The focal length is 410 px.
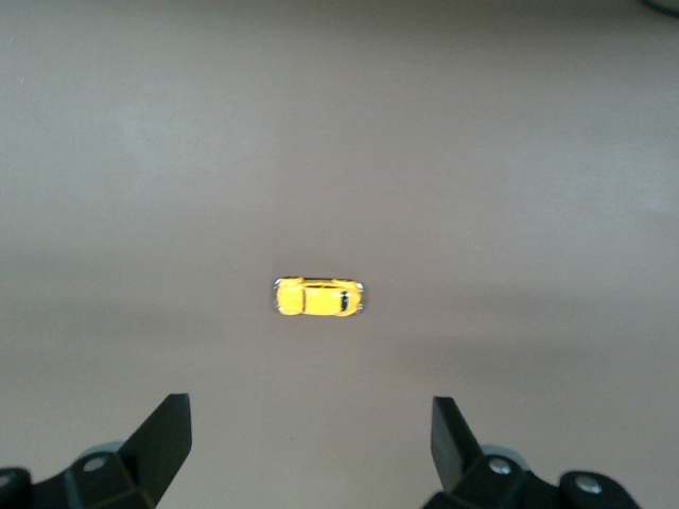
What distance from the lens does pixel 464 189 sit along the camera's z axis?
0.510 m

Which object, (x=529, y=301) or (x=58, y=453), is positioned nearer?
(x=529, y=301)

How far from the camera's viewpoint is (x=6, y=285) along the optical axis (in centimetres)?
53.6

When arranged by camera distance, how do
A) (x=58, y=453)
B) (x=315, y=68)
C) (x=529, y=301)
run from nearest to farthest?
(x=315, y=68), (x=529, y=301), (x=58, y=453)

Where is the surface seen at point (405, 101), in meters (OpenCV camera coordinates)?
(0.077, -0.188, 0.497)

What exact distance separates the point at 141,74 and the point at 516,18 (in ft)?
1.497

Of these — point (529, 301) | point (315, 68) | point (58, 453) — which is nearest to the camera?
point (315, 68)

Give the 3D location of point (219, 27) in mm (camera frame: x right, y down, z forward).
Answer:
(-148, -276, 490)

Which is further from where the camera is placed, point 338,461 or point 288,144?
point 338,461

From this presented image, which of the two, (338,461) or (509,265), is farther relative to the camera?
(338,461)

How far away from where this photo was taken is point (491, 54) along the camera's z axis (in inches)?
19.22

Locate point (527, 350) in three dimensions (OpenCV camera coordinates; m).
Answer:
(0.242, 0.123, 0.534)

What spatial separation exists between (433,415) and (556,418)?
49.8 cm

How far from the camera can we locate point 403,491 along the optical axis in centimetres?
55.9

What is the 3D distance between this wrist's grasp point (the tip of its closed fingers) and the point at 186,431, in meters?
0.049

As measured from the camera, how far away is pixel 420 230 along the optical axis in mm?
518

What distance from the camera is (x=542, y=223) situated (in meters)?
0.513

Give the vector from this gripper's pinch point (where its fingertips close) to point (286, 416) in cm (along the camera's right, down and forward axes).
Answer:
(-6.4, 15.6, 38.8)

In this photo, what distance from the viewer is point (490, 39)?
0.486 m

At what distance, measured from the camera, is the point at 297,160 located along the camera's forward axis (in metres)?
0.509

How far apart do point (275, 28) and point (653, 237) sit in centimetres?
53.4

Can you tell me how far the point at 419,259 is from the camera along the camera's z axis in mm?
522

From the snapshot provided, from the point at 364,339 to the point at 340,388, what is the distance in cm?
7.5

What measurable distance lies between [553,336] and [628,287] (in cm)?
11.3

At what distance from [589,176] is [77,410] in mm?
738

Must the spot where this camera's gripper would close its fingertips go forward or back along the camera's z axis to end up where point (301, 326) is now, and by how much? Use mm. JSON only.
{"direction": "forward", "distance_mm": 373}

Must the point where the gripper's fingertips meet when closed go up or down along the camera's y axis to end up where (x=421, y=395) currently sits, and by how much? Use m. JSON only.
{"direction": "down", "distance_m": 0.125}
